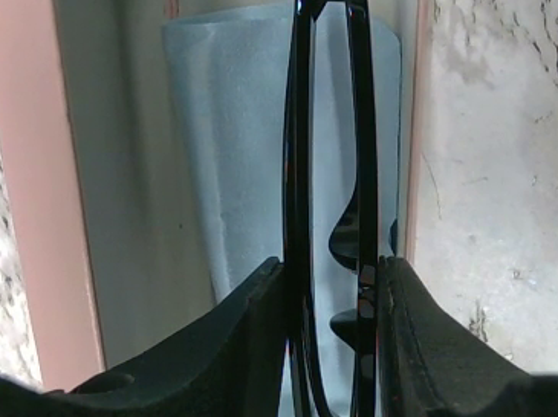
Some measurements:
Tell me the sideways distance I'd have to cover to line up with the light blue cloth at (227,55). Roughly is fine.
The left/right displacement of the light blue cloth relative to the tool tip is 29 millimeters left.
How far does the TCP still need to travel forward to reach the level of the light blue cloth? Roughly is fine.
The light blue cloth lies ahead of the gripper tips, along the gripper axis, by 51 millimeters.
